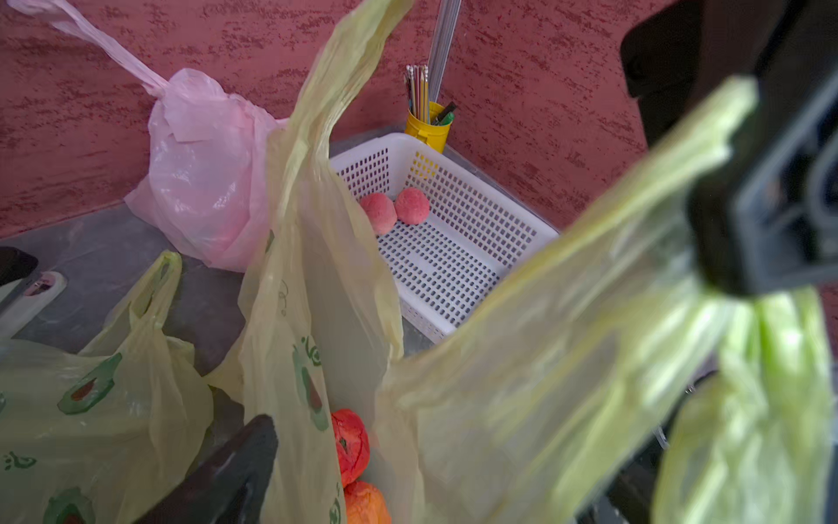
approach-axis distance from the fingertips to the yellow bag at pixel (106,413)	11.9 cm
the yellow bag at pixel (106,413) sideways distance from gripper	left 28.5 cm
